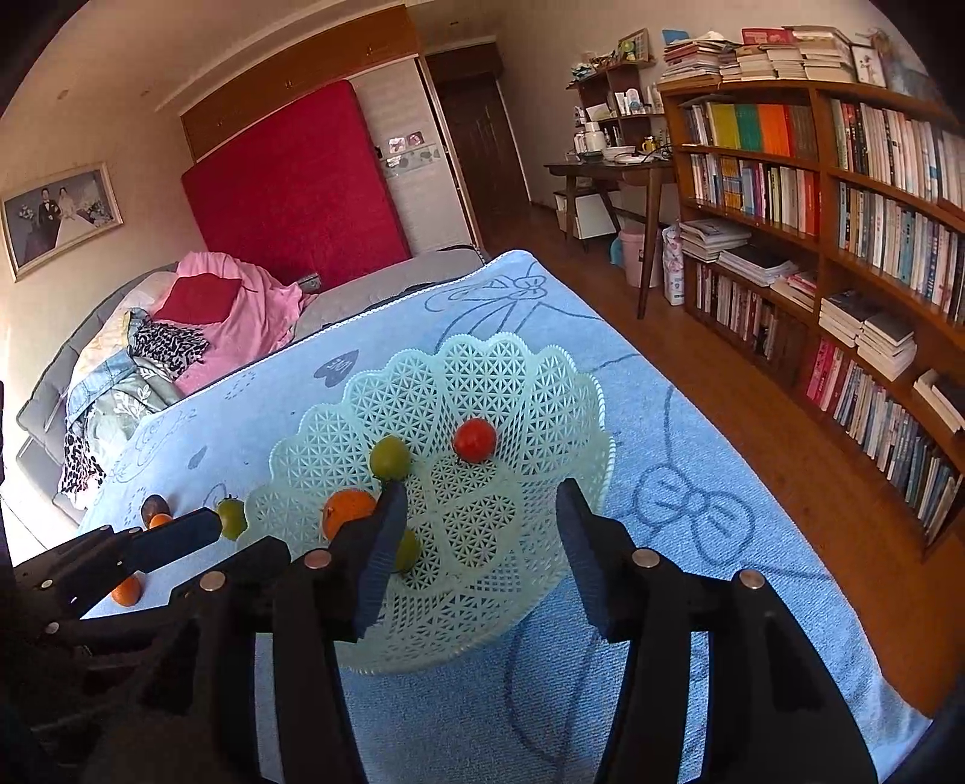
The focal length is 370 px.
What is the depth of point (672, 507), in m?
0.18
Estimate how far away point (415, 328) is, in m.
0.44
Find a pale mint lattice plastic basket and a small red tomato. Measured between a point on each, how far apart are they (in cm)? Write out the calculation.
Pale mint lattice plastic basket: at (484, 523), depth ~ 19.8 cm
Small red tomato: at (474, 442), depth ~ 22.7 cm
Offset across the image ~ 4.3 cm
Depth offset = 22.7 - 19.8 = 2.9 cm
Distance = sqrt(offset across the image**2 + depth offset**2) = sqrt(4.3**2 + 2.9**2) = 5.2 cm
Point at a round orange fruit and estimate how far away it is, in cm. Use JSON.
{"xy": [350, 505], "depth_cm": 20.0}
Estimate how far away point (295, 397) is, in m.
0.40
